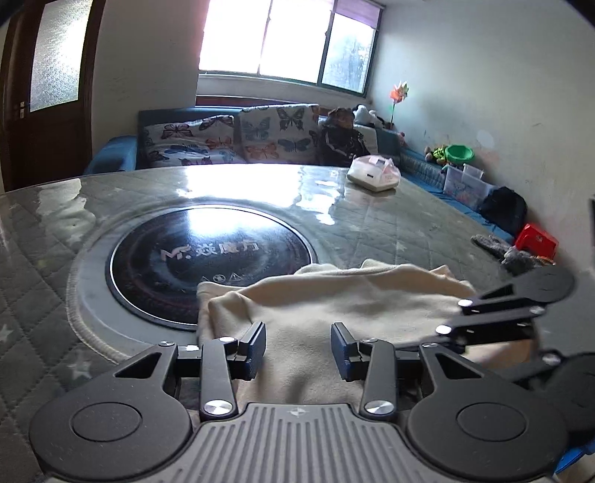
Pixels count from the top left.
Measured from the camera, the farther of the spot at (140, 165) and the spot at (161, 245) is the spot at (140, 165).
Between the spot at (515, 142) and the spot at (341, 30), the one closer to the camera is the spot at (515, 142).
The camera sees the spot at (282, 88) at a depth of 2.36 m.
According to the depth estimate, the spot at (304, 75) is 2.49 m from the camera.
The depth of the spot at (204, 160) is 1.47 m.
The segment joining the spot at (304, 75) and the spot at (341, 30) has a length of 0.78 m.
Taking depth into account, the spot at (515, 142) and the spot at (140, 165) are 2.69 m apart.
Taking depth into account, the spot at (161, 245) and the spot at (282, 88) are 2.69 m apart.
